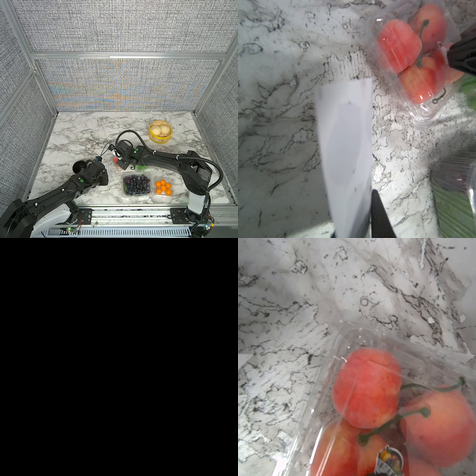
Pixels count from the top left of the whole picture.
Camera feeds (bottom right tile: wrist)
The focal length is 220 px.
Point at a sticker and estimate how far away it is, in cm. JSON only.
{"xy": [390, 462], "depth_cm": 11.2}
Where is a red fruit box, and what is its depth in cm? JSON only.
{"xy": [366, 390], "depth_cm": 11.4}
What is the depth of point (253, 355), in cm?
14.1
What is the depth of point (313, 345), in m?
0.146
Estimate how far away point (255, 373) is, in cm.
14.1
